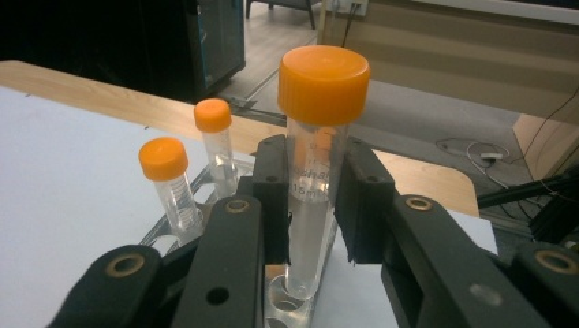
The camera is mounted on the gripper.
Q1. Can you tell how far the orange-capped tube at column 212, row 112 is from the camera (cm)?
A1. 16.9 cm or so.

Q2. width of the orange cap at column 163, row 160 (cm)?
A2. 1.9 cm or so.

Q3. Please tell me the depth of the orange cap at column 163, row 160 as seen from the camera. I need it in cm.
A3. About 13.4 cm.

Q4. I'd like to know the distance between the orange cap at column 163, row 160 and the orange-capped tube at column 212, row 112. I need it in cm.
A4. Best guess: 4.6 cm.

